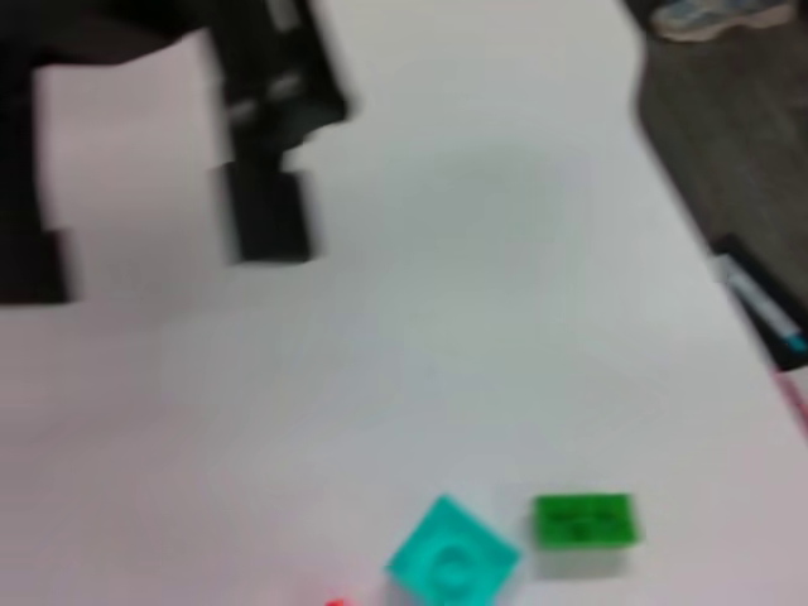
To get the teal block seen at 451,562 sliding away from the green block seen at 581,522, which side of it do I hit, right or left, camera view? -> right
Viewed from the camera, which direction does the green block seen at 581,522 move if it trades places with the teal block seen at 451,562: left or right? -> left
